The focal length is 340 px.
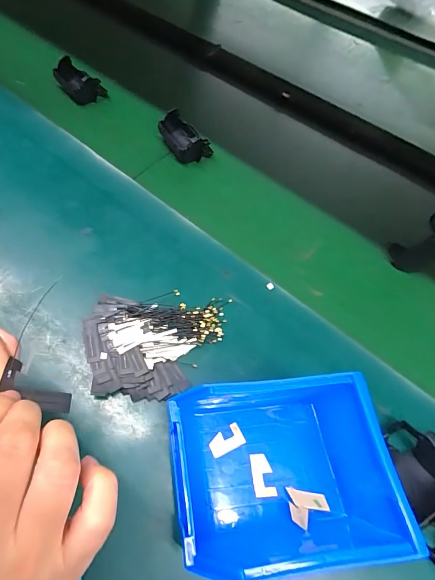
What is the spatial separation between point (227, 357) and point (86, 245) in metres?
0.191

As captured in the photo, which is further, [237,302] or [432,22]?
[432,22]

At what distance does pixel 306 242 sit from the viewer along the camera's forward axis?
1.379ft

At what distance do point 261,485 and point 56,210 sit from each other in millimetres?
344

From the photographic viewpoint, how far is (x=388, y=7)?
2.600 feet

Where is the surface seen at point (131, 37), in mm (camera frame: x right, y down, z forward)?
(-179, -516, 630)

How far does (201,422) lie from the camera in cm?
29.7

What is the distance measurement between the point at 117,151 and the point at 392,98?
1.612 ft

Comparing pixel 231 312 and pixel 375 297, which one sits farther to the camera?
pixel 375 297

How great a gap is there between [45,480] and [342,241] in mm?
394

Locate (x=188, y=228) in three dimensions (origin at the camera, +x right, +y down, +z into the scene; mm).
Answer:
(-38, -72, 382)

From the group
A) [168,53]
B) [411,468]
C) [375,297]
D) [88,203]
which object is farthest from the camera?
[168,53]

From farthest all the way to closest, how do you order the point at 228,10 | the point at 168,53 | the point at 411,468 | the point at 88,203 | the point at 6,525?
the point at 228,10, the point at 168,53, the point at 88,203, the point at 411,468, the point at 6,525

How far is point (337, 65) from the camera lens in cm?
64.7

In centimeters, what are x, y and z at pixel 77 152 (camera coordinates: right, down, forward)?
(-18.3, -17.9, 39.9)

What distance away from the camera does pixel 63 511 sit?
0.134 metres

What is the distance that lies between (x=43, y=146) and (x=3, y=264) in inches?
6.88

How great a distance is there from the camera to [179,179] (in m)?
0.441

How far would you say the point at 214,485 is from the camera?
0.283m

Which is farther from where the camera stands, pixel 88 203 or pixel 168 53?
pixel 168 53

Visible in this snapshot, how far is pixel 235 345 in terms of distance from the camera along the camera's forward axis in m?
0.340

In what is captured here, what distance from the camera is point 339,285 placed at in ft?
1.341

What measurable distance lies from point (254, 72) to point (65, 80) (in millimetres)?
315
